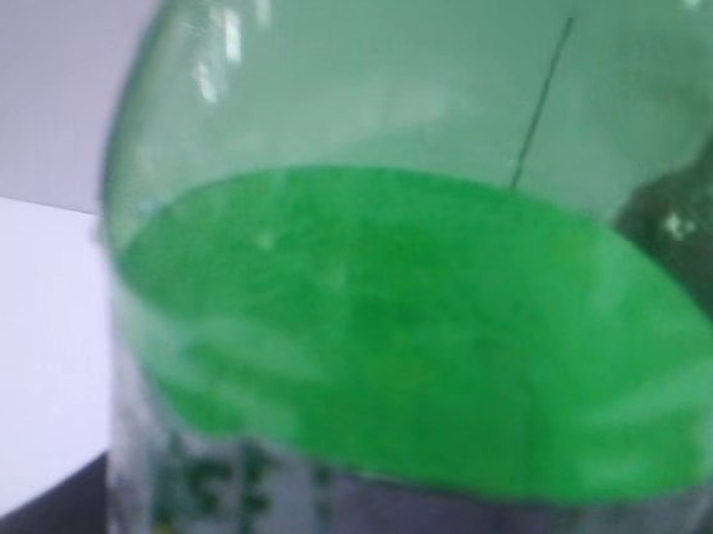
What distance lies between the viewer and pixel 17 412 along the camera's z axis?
0.871 ft

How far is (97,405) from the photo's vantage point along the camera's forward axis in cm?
27.8

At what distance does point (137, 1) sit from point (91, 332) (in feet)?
0.625

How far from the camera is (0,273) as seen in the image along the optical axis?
34.2cm

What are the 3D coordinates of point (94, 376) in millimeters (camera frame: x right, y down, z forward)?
(-122, 51, 292)

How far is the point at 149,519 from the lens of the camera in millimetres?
74

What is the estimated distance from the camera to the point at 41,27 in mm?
363

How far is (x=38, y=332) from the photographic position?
0.309m

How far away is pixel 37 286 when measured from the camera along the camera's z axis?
339 millimetres

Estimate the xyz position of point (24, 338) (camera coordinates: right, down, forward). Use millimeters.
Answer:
(-160, 34, 304)

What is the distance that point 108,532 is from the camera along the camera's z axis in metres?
0.067

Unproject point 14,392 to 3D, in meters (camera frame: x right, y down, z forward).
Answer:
(-0.149, 0.054, 0.274)

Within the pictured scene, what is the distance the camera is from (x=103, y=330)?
320 millimetres
